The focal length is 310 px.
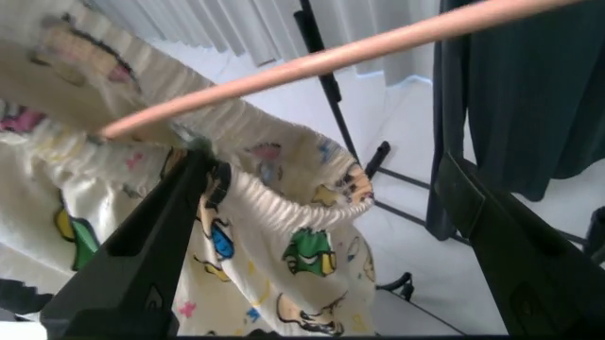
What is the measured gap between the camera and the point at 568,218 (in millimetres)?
919

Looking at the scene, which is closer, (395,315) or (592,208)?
(395,315)

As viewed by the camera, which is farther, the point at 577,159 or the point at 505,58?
the point at 577,159

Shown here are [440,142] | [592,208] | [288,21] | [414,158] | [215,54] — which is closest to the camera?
[440,142]

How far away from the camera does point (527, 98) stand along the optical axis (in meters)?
0.452

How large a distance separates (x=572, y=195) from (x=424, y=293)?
570 millimetres

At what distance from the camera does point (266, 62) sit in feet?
6.584

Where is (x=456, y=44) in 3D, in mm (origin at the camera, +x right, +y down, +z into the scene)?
(200, -159, 380)

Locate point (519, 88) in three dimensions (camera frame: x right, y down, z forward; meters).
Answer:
(0.322, -0.119, 0.434)

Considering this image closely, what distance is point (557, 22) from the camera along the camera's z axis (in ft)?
1.194

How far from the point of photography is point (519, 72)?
0.412 m

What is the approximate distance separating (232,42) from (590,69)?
2062 mm

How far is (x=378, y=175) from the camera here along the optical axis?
1261 mm

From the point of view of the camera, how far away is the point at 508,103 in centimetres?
45.4

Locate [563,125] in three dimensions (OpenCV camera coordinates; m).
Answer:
(0.445, -0.075, 0.497)

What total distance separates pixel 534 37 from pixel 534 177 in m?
0.348

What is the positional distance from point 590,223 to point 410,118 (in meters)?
0.722

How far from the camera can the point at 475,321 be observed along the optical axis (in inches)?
34.27

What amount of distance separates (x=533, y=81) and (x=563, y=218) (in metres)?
0.751

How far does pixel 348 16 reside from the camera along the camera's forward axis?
1.372m

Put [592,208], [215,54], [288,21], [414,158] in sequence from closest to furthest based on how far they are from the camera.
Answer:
[592,208] < [414,158] < [288,21] < [215,54]

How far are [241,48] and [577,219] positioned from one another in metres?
2.032

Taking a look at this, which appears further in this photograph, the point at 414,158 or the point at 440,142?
the point at 414,158
